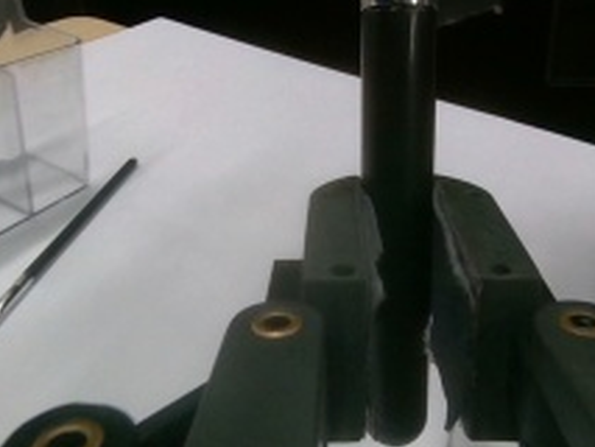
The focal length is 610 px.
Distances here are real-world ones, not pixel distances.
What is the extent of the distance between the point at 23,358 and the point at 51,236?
0.079 metres

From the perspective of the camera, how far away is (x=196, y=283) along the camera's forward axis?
0.973 ft

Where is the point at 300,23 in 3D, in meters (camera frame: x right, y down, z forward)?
(0.006, -0.344, 1.028)

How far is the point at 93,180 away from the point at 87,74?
6.03 inches

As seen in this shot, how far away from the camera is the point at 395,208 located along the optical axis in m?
0.085

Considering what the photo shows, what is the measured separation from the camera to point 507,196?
1.296ft

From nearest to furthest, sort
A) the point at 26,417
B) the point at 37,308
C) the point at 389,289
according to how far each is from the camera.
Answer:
1. the point at 389,289
2. the point at 26,417
3. the point at 37,308

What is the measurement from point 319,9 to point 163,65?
21.98 inches

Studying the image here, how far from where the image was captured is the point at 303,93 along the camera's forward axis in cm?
48.9

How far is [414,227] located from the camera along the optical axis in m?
0.086

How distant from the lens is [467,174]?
0.411 m

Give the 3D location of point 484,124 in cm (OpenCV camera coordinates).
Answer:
(15.3, -8.1, 48.2)

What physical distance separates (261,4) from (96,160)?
2.523 feet

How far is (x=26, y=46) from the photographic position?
0.315 m

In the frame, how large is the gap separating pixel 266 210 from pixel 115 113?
0.148 metres

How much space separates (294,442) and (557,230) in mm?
355

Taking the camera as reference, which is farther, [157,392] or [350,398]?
[157,392]

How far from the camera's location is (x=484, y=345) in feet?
0.233

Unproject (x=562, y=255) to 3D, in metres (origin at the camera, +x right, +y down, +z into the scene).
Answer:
(0.156, 0.019, 0.348)

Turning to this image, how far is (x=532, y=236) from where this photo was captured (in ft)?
1.181

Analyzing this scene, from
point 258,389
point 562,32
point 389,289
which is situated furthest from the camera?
point 562,32

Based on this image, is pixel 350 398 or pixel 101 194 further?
pixel 101 194

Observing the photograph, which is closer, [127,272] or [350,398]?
[350,398]
